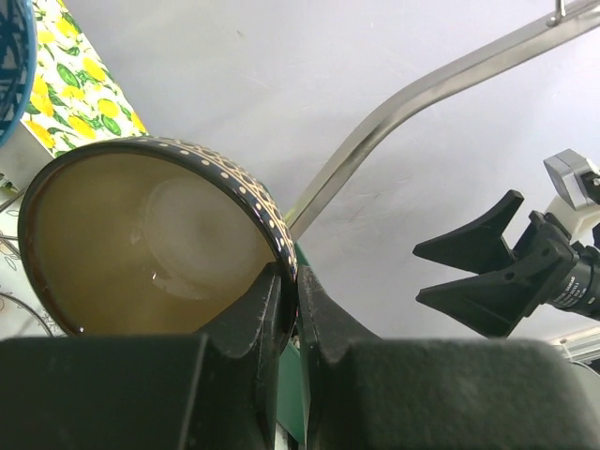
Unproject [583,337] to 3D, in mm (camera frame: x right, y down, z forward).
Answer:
(574, 216, 717)

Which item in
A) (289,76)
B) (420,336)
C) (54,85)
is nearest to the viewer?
(54,85)

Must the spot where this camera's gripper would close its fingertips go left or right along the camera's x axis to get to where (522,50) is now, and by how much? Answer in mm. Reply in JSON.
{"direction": "right", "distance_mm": 106}

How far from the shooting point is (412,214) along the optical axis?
56.5cm

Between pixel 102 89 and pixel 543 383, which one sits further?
pixel 102 89

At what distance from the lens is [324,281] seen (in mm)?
631

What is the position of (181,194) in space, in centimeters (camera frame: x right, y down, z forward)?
(-5.0, -1.5, 16.5)

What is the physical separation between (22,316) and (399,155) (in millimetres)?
459

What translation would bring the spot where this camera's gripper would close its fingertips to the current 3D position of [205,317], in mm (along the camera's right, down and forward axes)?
(-41, 26, 32)

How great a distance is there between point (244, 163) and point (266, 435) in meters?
0.451

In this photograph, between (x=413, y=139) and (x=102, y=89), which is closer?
(x=102, y=89)

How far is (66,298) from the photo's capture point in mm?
157

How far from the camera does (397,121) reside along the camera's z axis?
182 mm

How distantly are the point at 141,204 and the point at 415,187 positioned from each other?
455 millimetres

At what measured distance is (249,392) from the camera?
62 millimetres

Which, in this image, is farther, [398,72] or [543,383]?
[398,72]

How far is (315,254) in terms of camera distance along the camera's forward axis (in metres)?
0.601

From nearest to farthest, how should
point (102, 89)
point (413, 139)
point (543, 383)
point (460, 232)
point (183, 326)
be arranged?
point (543, 383), point (183, 326), point (102, 89), point (460, 232), point (413, 139)

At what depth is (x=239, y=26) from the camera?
43.0 cm

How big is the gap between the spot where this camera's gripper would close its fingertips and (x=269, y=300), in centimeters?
4.5

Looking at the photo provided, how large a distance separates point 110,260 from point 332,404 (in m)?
0.145

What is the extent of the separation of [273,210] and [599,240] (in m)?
0.348

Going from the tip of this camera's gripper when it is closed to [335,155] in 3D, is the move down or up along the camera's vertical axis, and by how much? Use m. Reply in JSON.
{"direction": "up", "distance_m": 0.058}

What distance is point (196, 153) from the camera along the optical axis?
0.120 metres

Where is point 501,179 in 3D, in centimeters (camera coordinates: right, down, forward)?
(30.7, -7.2, 53.7)

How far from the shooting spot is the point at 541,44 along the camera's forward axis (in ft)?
0.534
